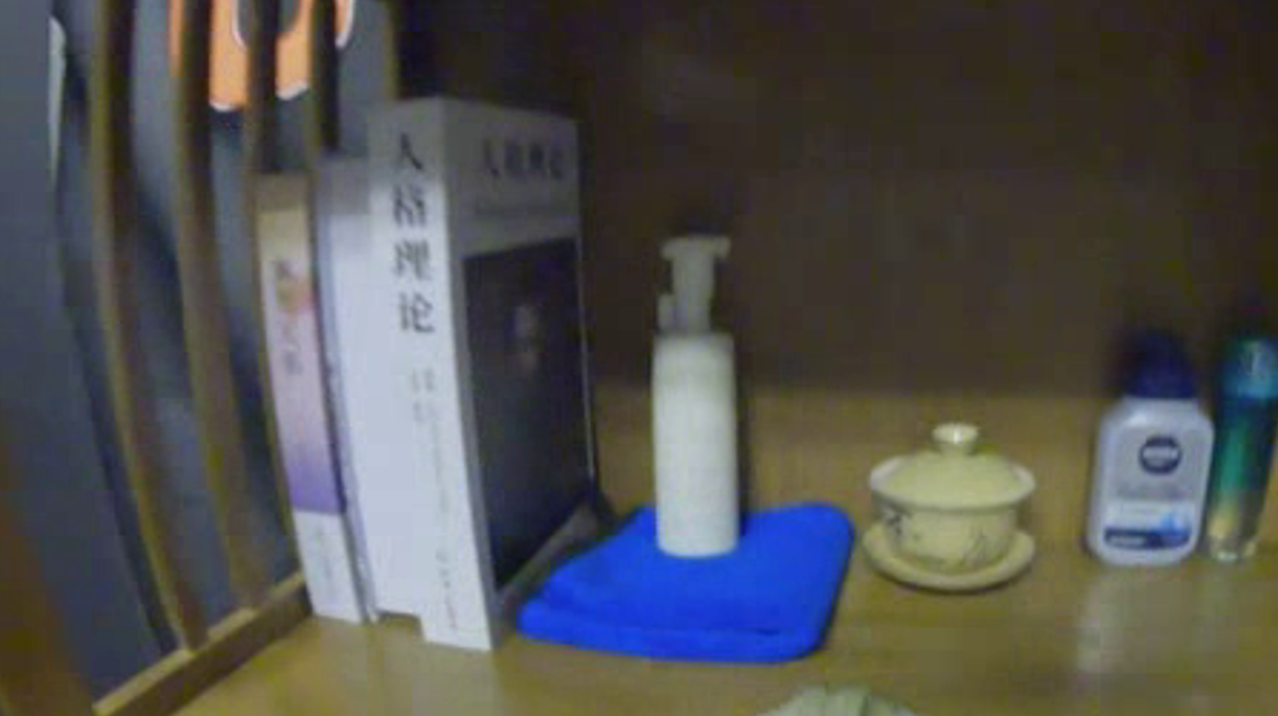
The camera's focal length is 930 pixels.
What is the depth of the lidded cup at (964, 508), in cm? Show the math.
Real span ≈ 7.8 cm
Opposite edges: (873, 505), (1031, 511)
Span in pixels = √((1031 − 873)² + (511 − 505)²) = 158 px
Distance = focal length × real span / span in pixels = 930 × 7.8 / 158 = 45.9 cm
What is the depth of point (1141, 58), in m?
0.433
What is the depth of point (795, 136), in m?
0.477
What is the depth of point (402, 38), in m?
0.471
